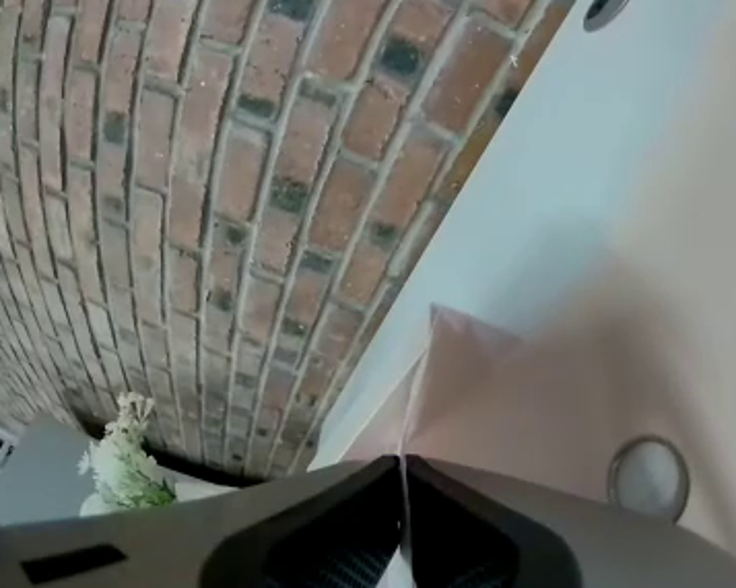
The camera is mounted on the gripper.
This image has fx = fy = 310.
distance camera to the spot at x=314, y=279	16.2 in
distance from camera to the spot at x=297, y=182	13.3 in
larger camera distance the spot at x=654, y=473 or the spot at x=285, y=281	The spot at x=285, y=281
z offset the spot at x=380, y=329 from the spot at x=504, y=147	7.4 in
Euclidean the spot at x=314, y=279–the spot at x=380, y=329	4.5 in
spatial distance the spot at x=161, y=351 to the spot at x=285, y=281	12.4 in
the spot at x=161, y=351 distance to camera	20.7 in
